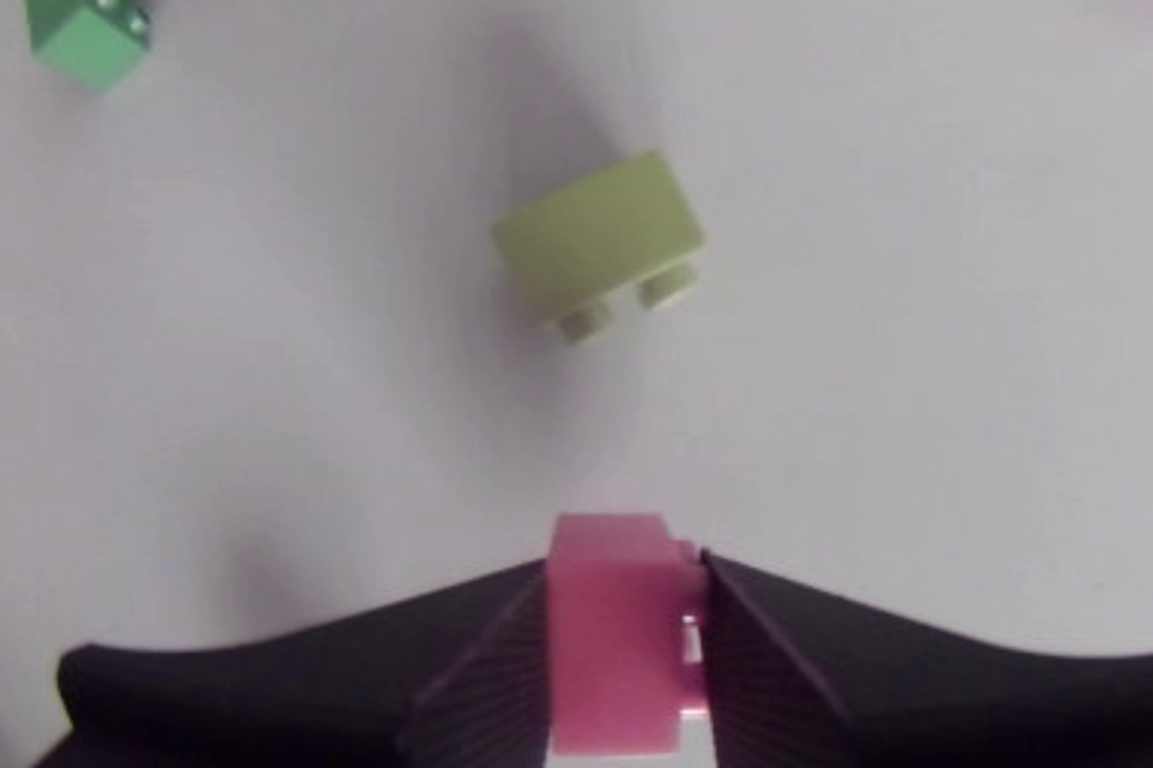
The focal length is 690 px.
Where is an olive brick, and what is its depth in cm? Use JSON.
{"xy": [602, 244], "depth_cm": 10.9}
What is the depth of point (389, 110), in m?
0.137
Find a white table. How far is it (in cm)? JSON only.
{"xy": [1063, 335], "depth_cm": 14.6}
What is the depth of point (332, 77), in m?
0.136
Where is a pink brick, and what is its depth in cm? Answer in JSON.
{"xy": [614, 675], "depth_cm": 9.4}
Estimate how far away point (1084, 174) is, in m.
0.146
